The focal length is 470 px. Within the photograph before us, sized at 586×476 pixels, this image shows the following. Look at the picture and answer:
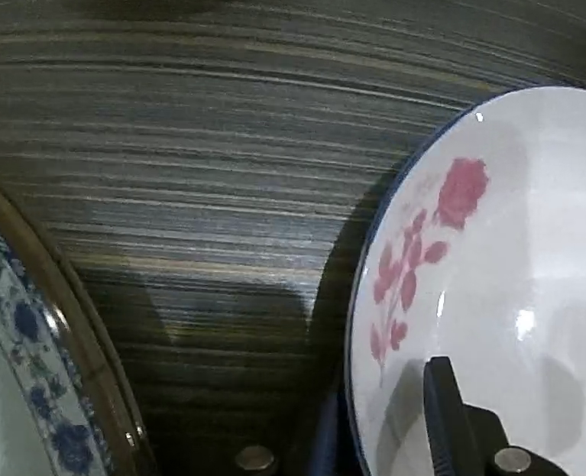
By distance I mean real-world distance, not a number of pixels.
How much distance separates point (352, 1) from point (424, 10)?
0.025 metres

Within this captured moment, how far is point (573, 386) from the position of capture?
0.124m

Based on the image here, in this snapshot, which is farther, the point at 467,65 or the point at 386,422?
the point at 467,65

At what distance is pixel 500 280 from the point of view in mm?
129

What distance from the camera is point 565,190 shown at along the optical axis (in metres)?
0.135

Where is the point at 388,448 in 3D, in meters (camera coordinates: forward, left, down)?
(0.100, -0.020, 0.049)

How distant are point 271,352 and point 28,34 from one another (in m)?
0.116

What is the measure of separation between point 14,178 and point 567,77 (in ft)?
0.602

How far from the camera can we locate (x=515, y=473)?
0.215 feet

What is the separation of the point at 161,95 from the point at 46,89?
0.114 ft

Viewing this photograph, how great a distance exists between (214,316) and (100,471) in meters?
0.047

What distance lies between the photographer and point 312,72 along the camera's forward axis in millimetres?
130

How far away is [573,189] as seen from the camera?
0.442ft

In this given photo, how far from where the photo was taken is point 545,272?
5.15 inches

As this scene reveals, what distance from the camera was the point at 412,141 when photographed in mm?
131

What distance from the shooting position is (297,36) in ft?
0.430

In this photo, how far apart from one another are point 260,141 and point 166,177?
26 millimetres

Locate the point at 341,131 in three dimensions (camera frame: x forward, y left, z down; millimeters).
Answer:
(128, -13, -29)

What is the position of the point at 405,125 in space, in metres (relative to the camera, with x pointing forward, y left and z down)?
(0.132, -0.032, -0.033)
